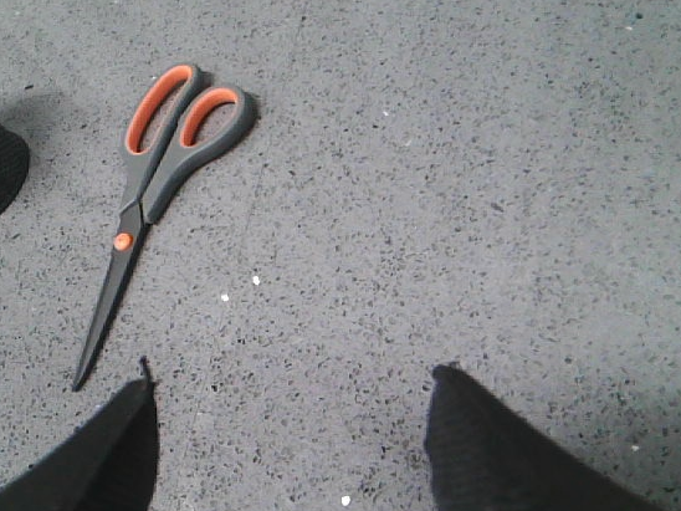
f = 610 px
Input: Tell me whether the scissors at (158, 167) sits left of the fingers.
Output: Yep.
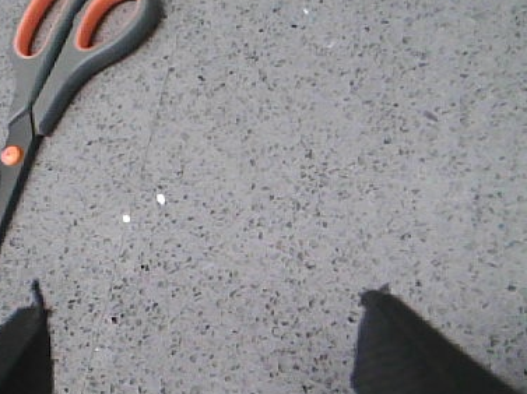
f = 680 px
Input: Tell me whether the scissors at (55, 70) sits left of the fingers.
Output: Yep.
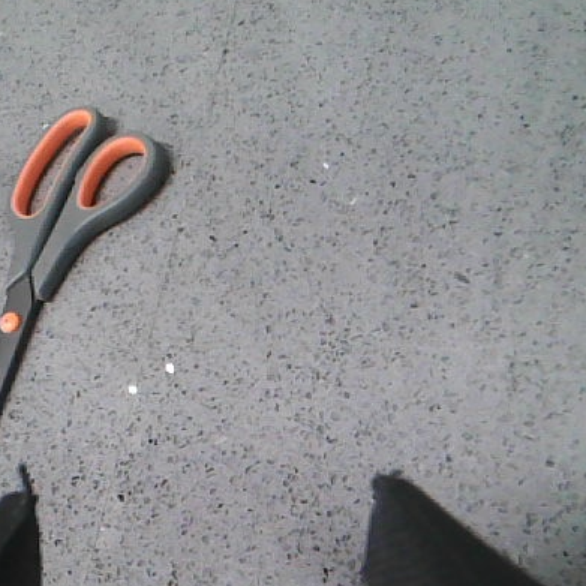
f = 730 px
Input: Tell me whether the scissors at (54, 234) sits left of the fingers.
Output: Yep.
